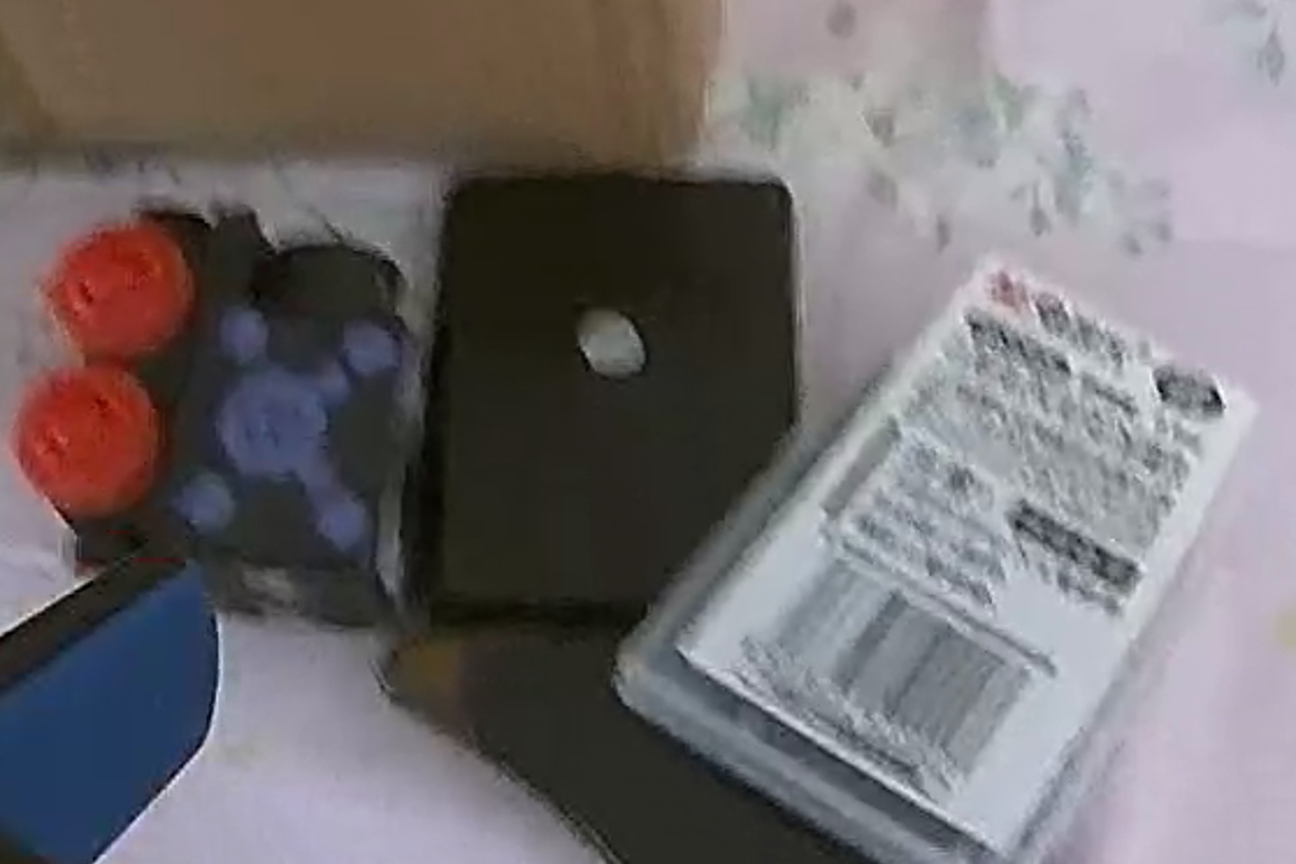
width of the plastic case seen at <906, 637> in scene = 2.0 inches
